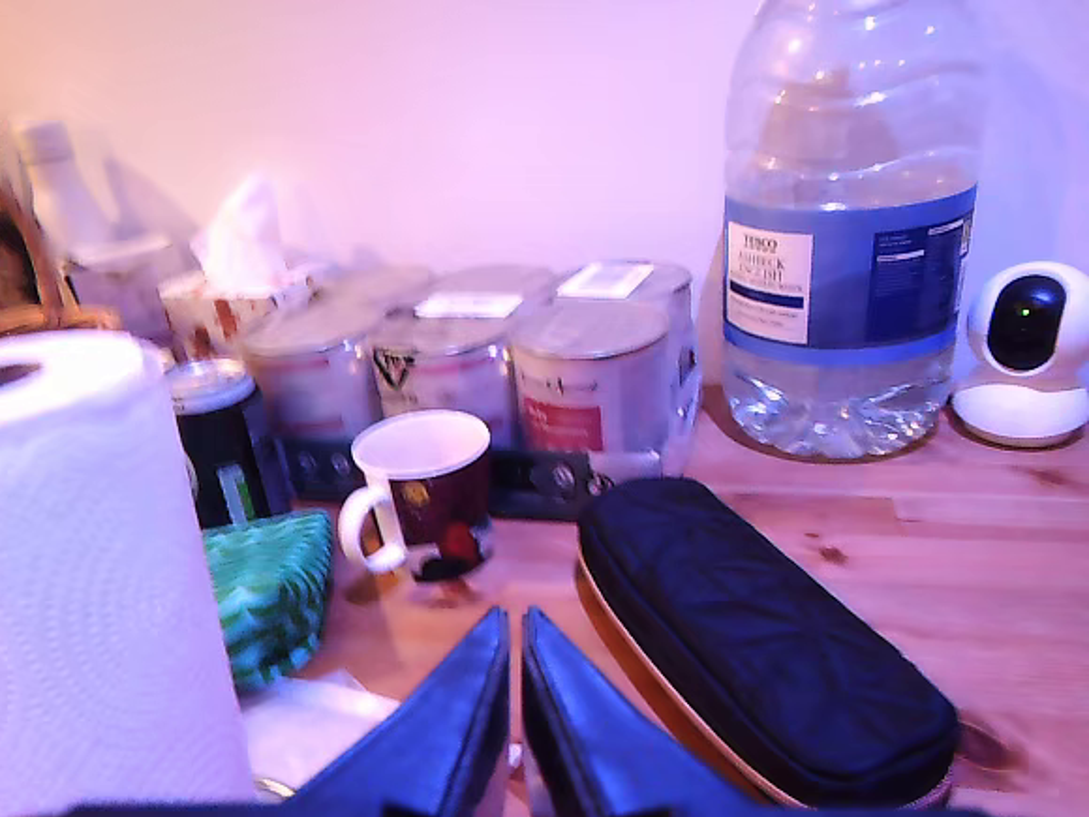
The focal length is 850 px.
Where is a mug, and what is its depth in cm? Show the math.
Position in the image: (423, 461)
Edges: (414, 412), (414, 575)
Size in pixels = 575 - 412 = 163 px
Physical size ~ 10.2 cm
Distance = focal length * physical size / size in pixels = 850 * 10.2 / 163 = 53.2 cm
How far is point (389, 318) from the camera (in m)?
0.593
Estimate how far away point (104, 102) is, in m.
0.741
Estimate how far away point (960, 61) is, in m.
0.475
